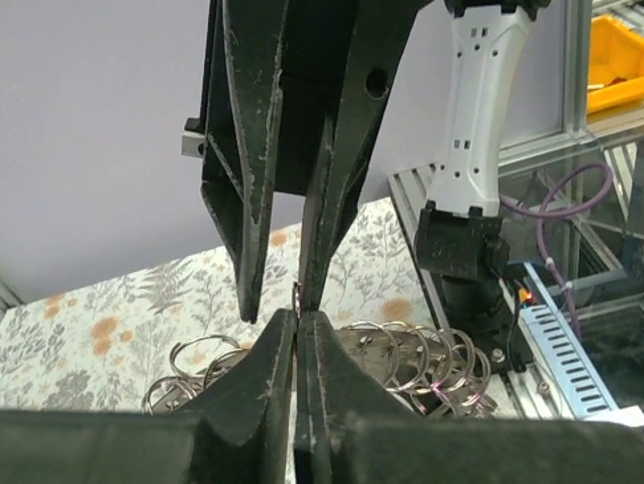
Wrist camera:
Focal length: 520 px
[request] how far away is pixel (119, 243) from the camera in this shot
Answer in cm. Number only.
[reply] 89.5
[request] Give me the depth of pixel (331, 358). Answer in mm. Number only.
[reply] 104
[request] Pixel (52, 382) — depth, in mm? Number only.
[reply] 722
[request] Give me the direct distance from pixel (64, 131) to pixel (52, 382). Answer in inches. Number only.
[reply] 14.6
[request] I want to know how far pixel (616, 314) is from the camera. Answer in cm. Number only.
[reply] 55.7
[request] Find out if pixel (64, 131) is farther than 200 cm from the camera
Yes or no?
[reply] no
